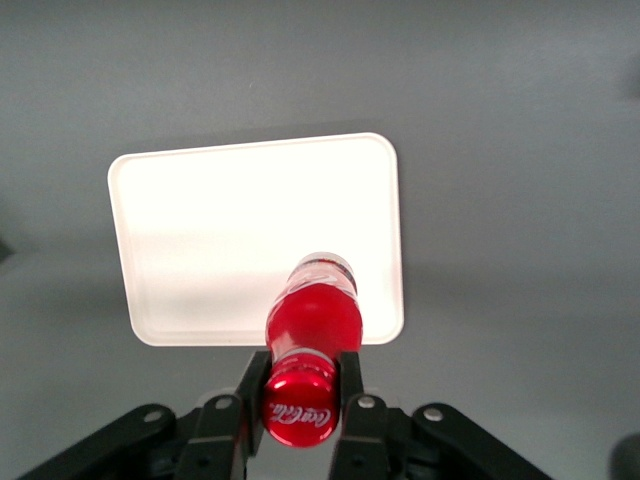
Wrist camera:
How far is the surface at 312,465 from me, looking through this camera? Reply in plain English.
55.6 centimeters from the camera.
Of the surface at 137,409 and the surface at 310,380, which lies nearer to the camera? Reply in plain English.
The surface at 137,409 is closer.
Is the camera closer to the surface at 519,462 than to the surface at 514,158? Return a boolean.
True
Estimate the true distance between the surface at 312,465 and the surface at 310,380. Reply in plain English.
That's roughly 50.9 centimeters.
